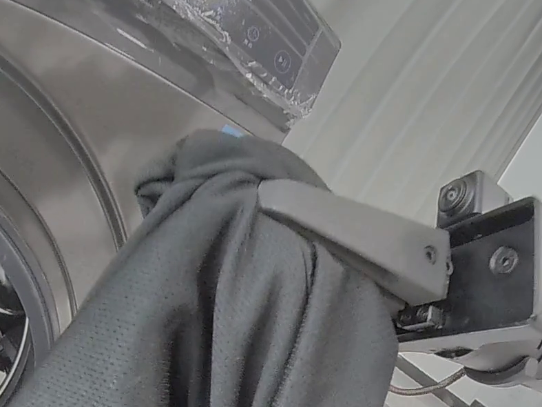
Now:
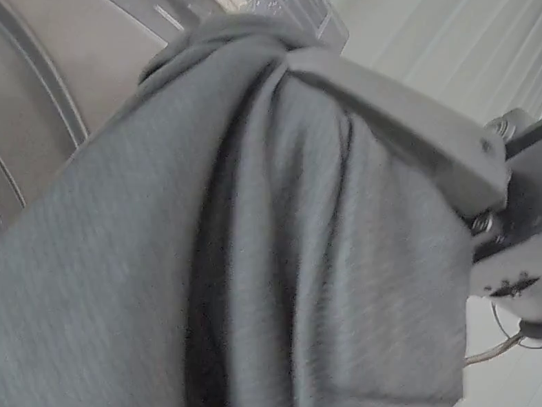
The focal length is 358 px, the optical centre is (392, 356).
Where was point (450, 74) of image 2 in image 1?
[462, 50]
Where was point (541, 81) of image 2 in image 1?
out of view
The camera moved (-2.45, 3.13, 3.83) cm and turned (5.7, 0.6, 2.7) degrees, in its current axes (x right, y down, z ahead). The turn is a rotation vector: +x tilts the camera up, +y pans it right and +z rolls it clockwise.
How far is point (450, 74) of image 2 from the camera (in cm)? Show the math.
Same point in image 1: (462, 50)
Lens distortion: too large to triangulate
Estimated depth ~ 107.1 cm
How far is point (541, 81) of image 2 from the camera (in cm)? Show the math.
Same point in image 1: out of view, so can't triangulate
Estimated depth ~ 188.0 cm
